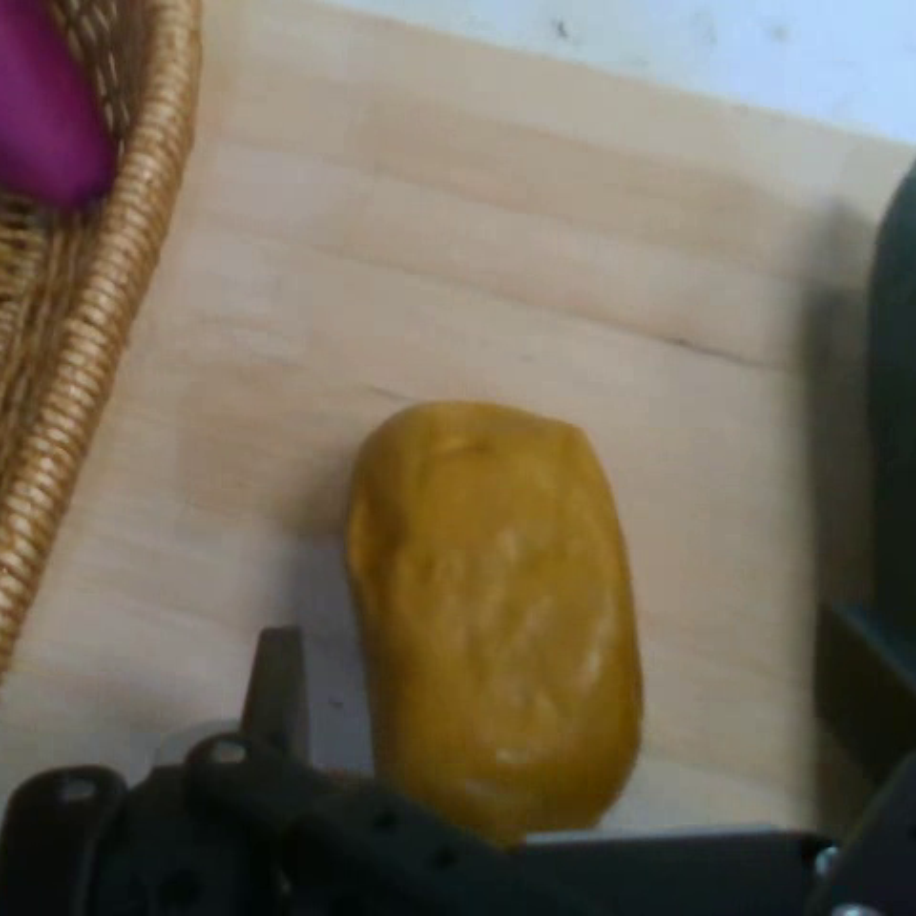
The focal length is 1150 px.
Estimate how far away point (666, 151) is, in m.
0.295
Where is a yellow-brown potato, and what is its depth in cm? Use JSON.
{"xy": [485, 539], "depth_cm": 21.7}
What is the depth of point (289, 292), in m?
0.282
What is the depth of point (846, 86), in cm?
30.2
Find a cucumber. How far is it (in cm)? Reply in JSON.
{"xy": [909, 352], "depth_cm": 25.0}
